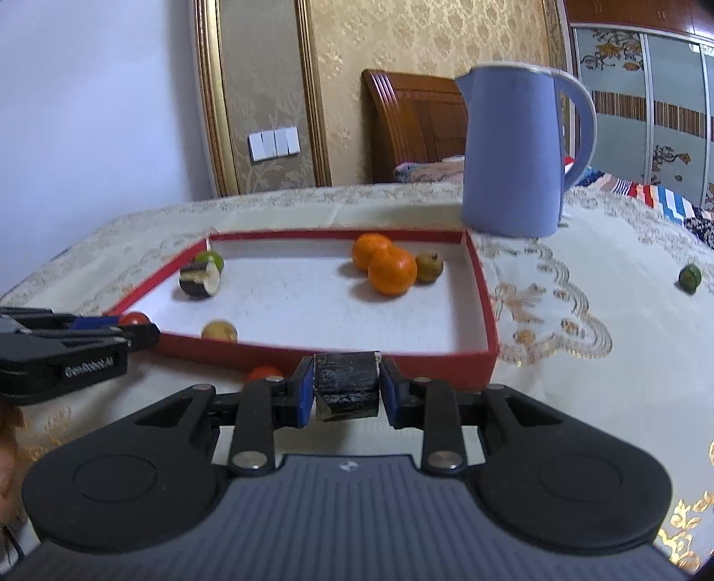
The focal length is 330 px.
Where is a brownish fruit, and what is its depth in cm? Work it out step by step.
Location: (429, 267)
Opposite edges: (429, 253), (430, 283)
Apparent size = √((430 - 429)² + (283 - 253)²) = 30 px
Real size ≈ 2.9 cm
Distance = focal length · real size / apparent size = 330 · 2.9 / 30 = 31.9 cm
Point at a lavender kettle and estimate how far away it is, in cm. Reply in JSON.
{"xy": [512, 151], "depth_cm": 36.3}
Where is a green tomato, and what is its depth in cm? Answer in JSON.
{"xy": [213, 259], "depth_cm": 34.7}
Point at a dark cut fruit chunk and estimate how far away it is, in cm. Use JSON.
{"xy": [346, 386], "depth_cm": 12.7}
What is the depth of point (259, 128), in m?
0.991
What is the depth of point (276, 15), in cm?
85.0
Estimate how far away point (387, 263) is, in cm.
28.7
